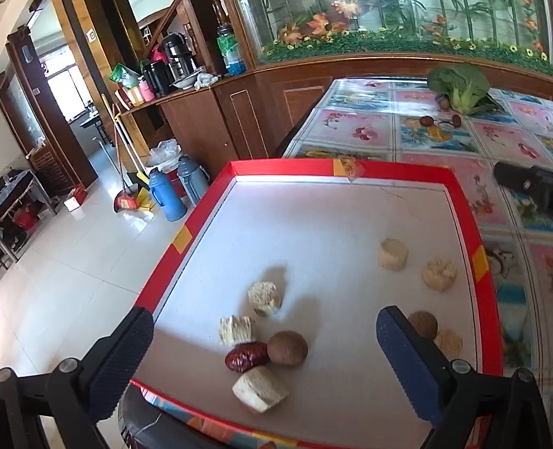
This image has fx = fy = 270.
I'd like to know which is nearer the camera: the leafy green vegetable at (x=461, y=87) or the red date at (x=245, y=356). Answer in JSON.
Answer: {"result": "red date"}
Tell me the distance from the camera to the red-rimmed tray at (x=485, y=307). Answer in metres. Roughly is fine. Answer in JSON.
Answer: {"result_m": 0.14}
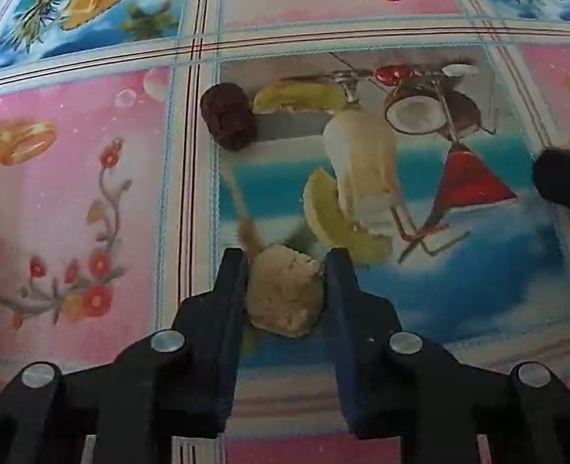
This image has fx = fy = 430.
I'd like to know which is nearer the camera: the worktop at (x=426, y=31) or the dark red date at (x=228, y=116). Answer in JSON.
Answer: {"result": "dark red date"}
Tell me the distance from the camera to point (x=402, y=370). Answer in metres. Roughly is fine. Answer in JSON.
Answer: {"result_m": 0.08}
